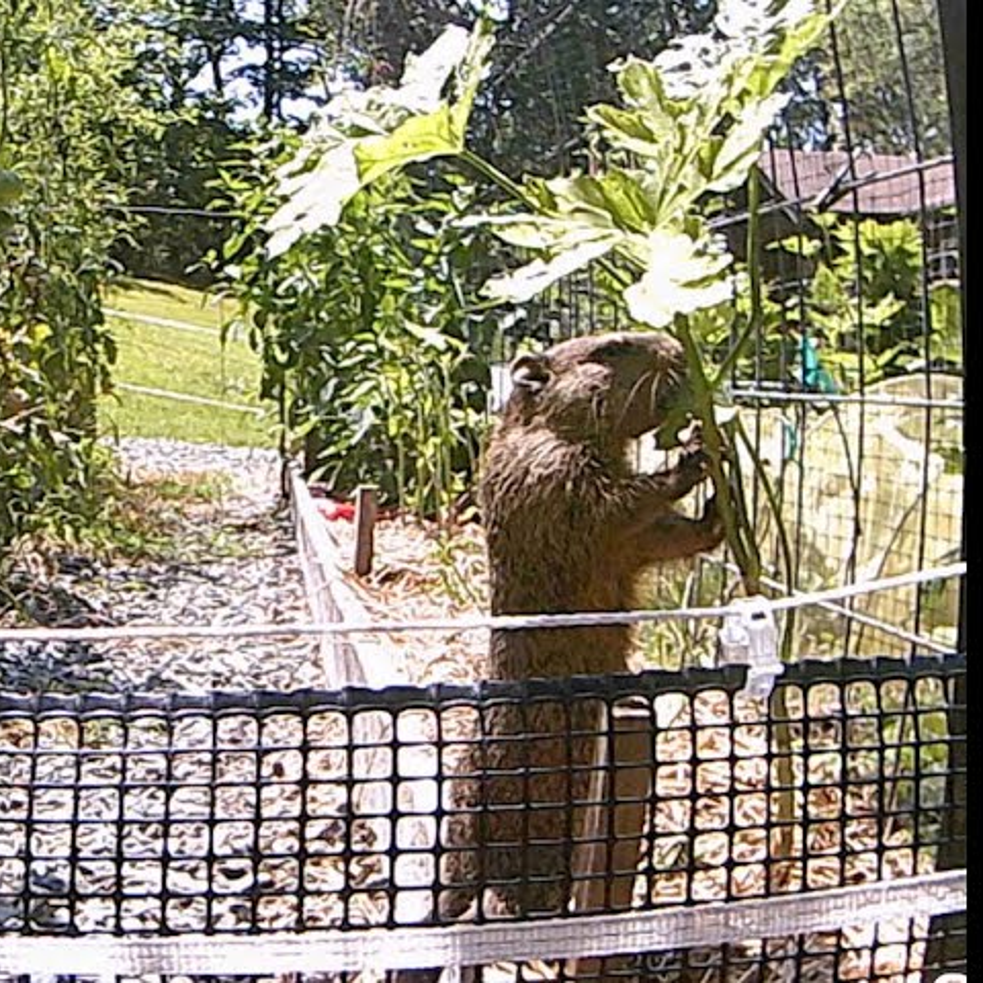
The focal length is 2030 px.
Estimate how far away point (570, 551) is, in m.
1.488
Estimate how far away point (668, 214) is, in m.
1.575
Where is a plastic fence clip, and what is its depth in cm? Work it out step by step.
Position in the image: (752, 644)
Edge pixels: (744, 599), (762, 699)
Apparent span = √((762 - 744)² + (699 - 599)²) = 102 px
True span ≈ 6.0 cm
Depth = focal length × true span / apparent span = 2030 × 6.0 / 102 = 119.4 cm
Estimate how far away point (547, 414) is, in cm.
154.2
